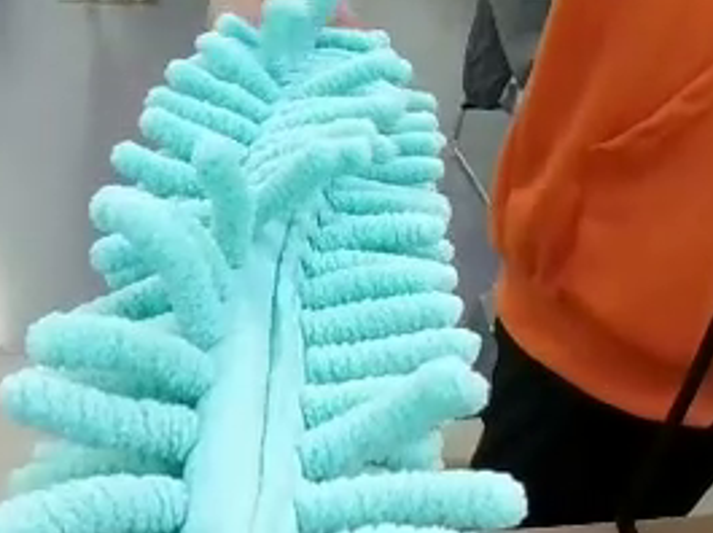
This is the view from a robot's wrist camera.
The distance separating the fluffy teal duster seen at (246, 405) and the spot at (178, 9) is roughly 333.4 cm.
The image puts the spot at (178, 9) at a depth of 327.0 cm.
The z-distance from the camera to the fluffy teal duster seen at (246, 405) is 11.8 cm.
Looking through the camera, the spot at (359, 421) is about 11.6 cm away.
The spot at (334, 415) lies at roughly 11.8 cm from the camera.
